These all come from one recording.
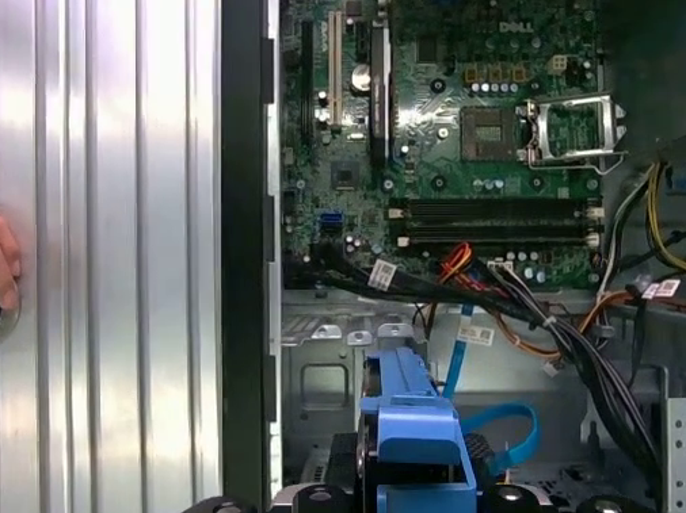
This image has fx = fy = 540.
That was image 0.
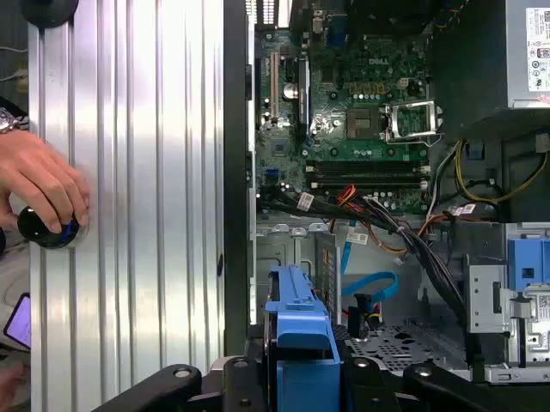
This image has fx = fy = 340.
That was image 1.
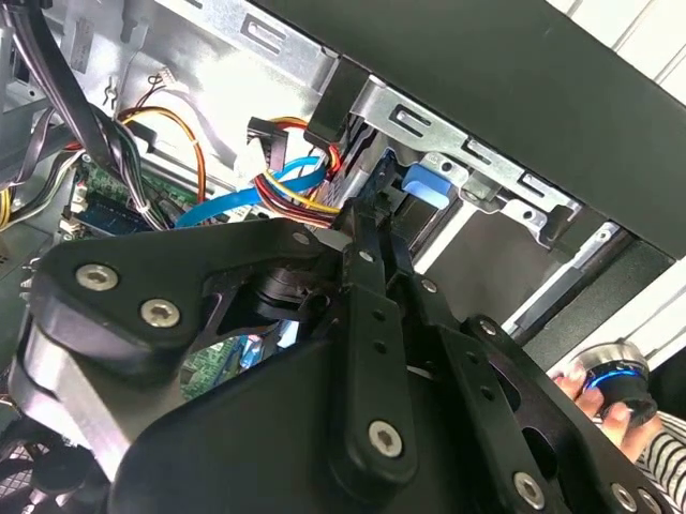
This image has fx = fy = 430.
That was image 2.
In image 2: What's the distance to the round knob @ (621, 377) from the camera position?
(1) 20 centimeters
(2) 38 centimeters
2
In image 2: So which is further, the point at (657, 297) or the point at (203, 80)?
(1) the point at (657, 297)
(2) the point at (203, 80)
1
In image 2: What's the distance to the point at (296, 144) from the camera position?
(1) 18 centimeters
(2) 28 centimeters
2
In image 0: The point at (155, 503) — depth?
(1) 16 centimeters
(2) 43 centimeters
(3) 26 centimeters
2
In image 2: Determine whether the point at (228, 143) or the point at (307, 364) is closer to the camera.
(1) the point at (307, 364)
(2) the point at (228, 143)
1
